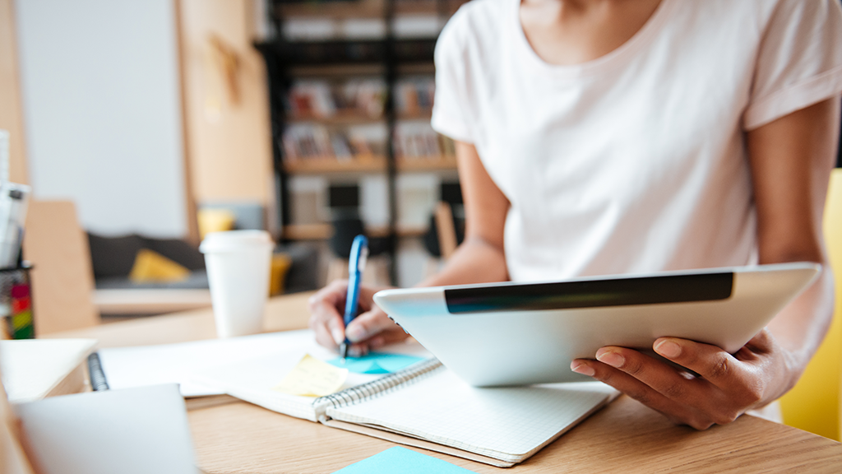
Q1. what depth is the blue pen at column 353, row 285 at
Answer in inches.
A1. Its depth is about 22.8in.

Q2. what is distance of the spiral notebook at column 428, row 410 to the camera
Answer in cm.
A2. About 39.6cm.

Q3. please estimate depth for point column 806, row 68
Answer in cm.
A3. Its depth is about 57.5cm.

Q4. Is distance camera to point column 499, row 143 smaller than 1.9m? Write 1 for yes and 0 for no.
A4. 1

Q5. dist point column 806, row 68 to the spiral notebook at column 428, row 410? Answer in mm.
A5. It's about 491mm.

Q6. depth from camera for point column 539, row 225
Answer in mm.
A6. About 785mm from the camera.

